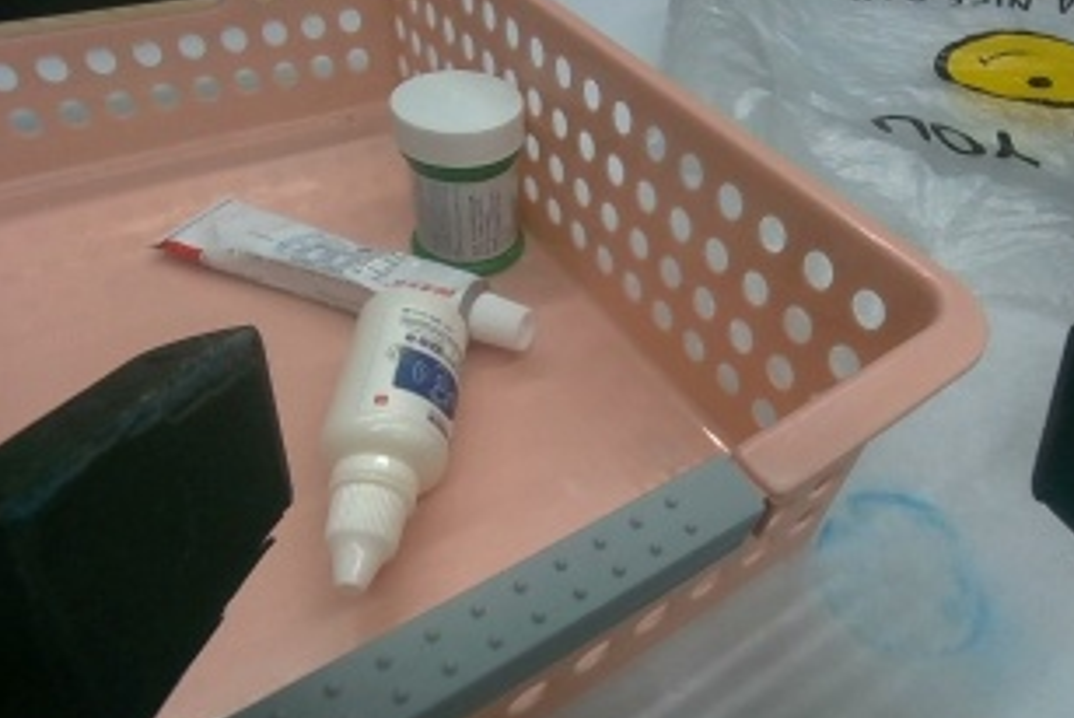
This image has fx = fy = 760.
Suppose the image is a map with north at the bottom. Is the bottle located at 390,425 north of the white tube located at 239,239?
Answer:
Yes.
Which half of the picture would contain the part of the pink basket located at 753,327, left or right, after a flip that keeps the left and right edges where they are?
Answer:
Right.
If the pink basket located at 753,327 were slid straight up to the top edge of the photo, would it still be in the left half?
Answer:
No.
